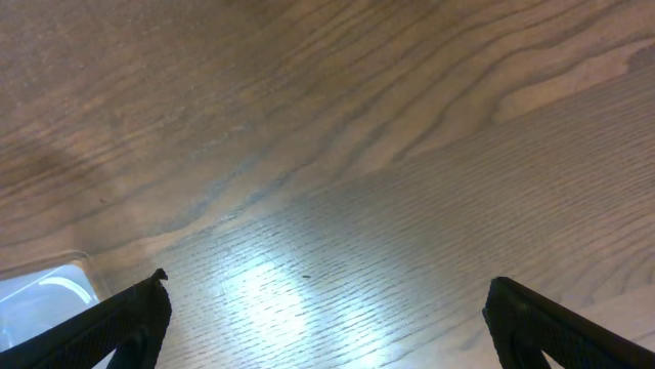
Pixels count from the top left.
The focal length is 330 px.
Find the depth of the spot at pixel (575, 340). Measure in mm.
Around 62 millimetres.
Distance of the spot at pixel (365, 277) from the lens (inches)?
I'd estimate 10.4 inches.
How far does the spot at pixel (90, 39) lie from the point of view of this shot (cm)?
It's about 21.4 centimetres away.
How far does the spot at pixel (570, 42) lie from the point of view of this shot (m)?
Roughly 0.229 metres.
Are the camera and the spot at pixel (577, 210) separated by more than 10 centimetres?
yes
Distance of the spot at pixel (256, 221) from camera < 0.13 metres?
no
